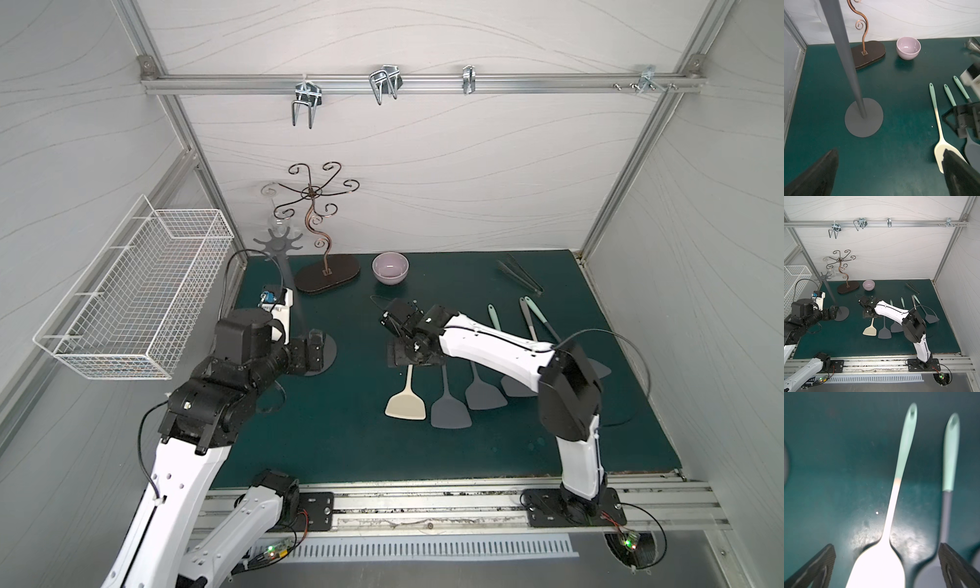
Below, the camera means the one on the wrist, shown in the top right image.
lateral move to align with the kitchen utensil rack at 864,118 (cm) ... left: 9.3
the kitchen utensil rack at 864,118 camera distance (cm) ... 40.0
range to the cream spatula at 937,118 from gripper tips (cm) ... 36.8
